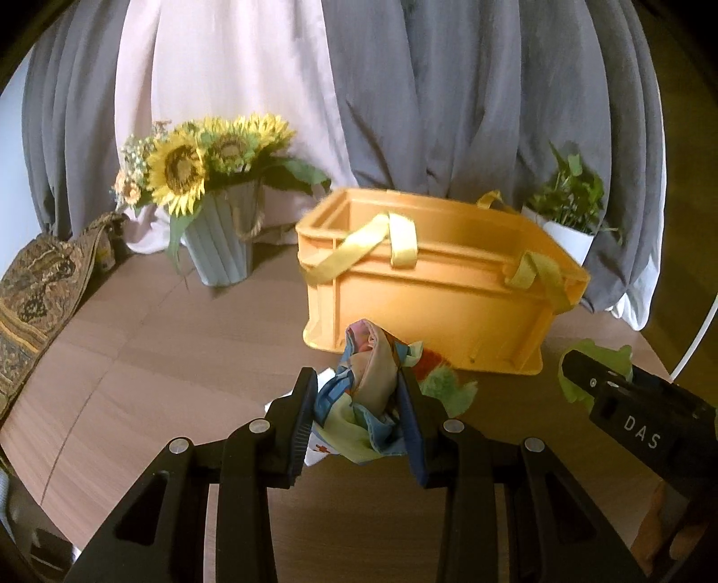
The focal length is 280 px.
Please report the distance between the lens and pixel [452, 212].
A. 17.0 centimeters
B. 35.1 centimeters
B.
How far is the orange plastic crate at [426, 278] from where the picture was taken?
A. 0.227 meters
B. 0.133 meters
A.
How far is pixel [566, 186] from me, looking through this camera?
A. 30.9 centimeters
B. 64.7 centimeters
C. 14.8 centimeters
A.
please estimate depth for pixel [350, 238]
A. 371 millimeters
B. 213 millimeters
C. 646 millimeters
B.
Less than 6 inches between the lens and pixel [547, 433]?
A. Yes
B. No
B.
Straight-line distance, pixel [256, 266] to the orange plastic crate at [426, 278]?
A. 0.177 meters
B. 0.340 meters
B.
